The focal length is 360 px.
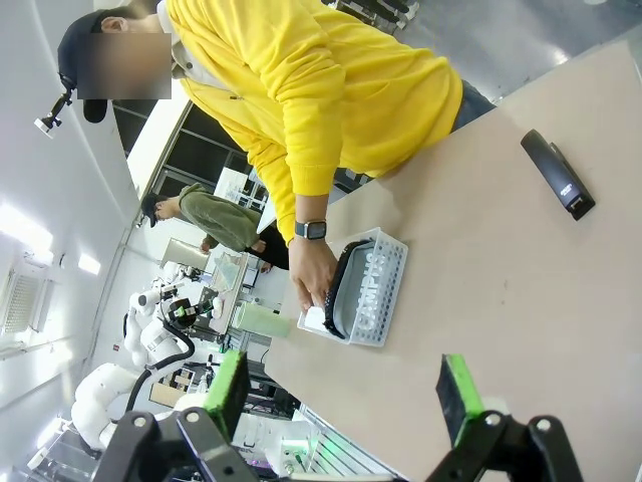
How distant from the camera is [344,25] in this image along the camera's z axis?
0.637 m

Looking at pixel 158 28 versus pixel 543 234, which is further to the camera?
pixel 158 28

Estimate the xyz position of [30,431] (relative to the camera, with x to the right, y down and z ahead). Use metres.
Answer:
(-2.851, 1.791, 2.404)

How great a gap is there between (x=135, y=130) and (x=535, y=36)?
14.477 feet

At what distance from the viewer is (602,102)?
33.2 cm

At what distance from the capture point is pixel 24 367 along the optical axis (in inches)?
89.47

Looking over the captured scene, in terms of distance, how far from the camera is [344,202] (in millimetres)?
1089

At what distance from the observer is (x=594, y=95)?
0.345 meters

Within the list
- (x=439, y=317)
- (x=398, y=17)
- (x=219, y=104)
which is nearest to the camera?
(x=439, y=317)

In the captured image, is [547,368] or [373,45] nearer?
[547,368]

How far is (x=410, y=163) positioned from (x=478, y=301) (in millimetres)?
416

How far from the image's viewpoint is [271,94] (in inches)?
24.12

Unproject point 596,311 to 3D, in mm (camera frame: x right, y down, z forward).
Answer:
(276, 64, 289)

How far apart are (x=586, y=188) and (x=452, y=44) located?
2.901m

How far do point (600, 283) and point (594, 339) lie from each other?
5.8 cm

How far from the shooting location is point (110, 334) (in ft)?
14.876

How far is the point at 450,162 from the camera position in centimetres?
63.1

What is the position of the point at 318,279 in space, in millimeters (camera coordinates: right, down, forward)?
(-6, 61, 709)

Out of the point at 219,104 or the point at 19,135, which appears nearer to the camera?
the point at 219,104

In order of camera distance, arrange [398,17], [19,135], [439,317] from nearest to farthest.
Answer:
[439,317], [19,135], [398,17]

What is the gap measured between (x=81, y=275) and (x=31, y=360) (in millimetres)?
1345

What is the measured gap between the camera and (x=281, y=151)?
2.976 feet
